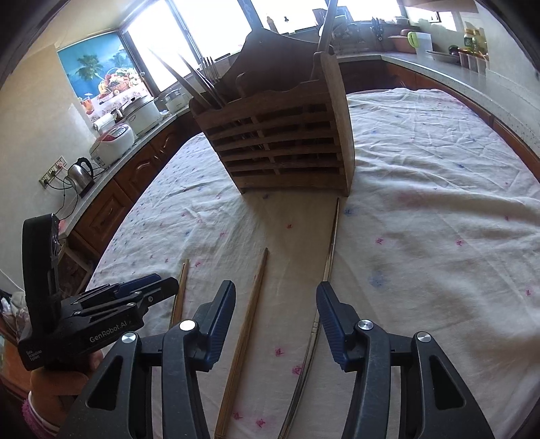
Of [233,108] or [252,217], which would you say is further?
[252,217]

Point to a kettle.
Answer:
[80,174]

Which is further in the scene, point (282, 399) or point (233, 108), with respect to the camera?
point (233, 108)

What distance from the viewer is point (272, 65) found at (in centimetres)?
16.5

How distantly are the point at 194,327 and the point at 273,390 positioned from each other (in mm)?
83

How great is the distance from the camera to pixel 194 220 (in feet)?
0.86

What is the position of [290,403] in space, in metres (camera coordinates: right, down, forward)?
(0.010, 0.109, 0.099)

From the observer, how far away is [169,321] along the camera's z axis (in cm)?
17.0

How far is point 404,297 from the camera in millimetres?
118

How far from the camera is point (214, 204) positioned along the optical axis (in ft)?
0.89

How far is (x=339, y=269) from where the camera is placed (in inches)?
5.96

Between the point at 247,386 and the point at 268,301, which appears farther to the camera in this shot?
the point at 268,301

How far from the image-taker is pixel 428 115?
25.0 centimetres

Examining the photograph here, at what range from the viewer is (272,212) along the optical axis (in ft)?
0.72

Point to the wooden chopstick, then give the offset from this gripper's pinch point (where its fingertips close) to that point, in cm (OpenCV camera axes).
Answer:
[249, 324], offset (-1.9, 3.3, 1.6)

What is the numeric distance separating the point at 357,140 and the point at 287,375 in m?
0.29

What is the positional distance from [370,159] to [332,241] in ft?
0.42

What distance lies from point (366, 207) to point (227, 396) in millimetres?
196

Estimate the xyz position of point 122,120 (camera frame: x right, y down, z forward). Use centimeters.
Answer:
(-129.9, -95.4, 122.7)
